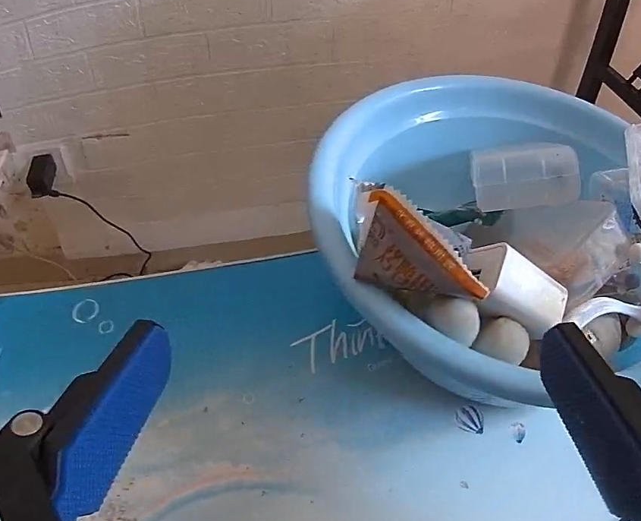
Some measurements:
The z-distance from the camera to pixel x=384, y=97 is 28.5 cm.
The distance from the camera to the white charger block @ x=518, y=286 is 17.5 cm.
Given the orange snack packet @ x=412, y=256 and the picture-printed mat @ x=275, y=446, the farther one from the lens is the picture-printed mat.
Between the black plug @ x=44, y=172 and pixel x=598, y=393, the one lying at greater depth is the black plug @ x=44, y=172.
From the orange snack packet @ x=412, y=256 to the picture-printed mat @ x=275, y=446 it is 13.4 cm.
The real-world distance between pixel x=384, y=97 and the black plug @ x=44, y=172 is approximately 67.5 cm.
Behind pixel x=212, y=326, at a greater camera distance, sits pixel x=454, y=30, by 40.0 cm.
